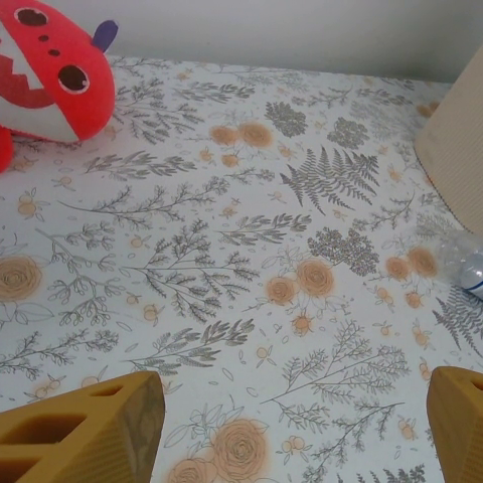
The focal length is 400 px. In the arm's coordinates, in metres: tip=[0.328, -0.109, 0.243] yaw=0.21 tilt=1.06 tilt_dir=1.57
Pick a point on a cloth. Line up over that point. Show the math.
Cloth: pixel (292, 434)
Going straight down, the gripper lands at: (183, 461)
Offset right in the picture ≈ 0.083 m
Offset up in the picture ≈ 0.021 m
Picture right, in the arm's axes = (cos(yaw), sin(yaw)) = (cos(0.21), sin(0.21)) = (0.978, 0.208)
Picture up, in the arm's axes = (-sin(yaw), cos(yaw)) = (-0.208, 0.978)
Move = offset right × picture right + offset up × picture up = 0.083 × (0.978, 0.208) + 0.021 × (-0.208, 0.978) = (0.077, 0.038) m
New position = tip + move = (0.328, -0.109) + (0.077, 0.038) = (0.405, -0.071) m
Distance to move = √(0.077² + 0.038²) = 0.086 m
Lined up already (within 0.02 m)? 0.086 ≥ 0.02, so no
